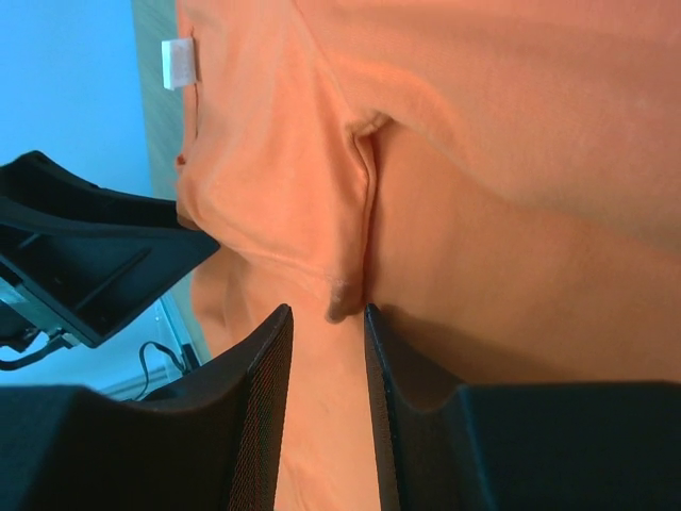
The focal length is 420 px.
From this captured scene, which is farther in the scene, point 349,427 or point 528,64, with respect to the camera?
point 349,427

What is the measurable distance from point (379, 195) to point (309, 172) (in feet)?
0.101

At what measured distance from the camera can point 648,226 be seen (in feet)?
0.228

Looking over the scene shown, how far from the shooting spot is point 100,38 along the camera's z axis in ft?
1.491

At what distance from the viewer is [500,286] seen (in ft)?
0.333

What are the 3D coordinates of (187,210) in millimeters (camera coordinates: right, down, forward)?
(-88, -27, 236)

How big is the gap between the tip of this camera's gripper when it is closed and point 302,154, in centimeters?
5.8

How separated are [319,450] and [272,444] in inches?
5.37

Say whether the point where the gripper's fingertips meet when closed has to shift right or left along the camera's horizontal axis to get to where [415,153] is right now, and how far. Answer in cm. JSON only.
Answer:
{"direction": "right", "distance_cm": 2.6}

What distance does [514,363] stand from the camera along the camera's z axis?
4.05 inches

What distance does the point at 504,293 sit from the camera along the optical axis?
3.98 inches

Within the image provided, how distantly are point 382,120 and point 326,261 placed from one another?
57 mm

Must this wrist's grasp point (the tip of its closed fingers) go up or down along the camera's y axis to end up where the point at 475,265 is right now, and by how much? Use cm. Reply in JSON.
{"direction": "up", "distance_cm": 1.8}

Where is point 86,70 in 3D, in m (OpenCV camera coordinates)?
(-0.290, -0.211, 0.466)

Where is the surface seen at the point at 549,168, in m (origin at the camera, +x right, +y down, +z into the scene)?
(0.038, -0.016, 0.077)

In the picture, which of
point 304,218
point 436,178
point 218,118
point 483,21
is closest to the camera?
point 483,21

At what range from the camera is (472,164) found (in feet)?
0.296

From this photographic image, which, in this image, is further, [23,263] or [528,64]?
[23,263]

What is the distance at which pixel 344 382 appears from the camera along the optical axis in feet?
0.601

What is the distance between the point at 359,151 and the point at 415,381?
3.02 inches

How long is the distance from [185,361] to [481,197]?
50.4cm

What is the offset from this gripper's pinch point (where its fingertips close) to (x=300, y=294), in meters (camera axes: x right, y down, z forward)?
(-0.014, -0.002, 0.050)

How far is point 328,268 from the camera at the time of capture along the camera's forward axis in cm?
15.3

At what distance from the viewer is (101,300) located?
225 millimetres

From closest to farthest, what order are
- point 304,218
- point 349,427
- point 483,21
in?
point 483,21 < point 304,218 < point 349,427

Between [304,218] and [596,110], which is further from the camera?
[304,218]

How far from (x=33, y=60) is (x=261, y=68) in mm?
420
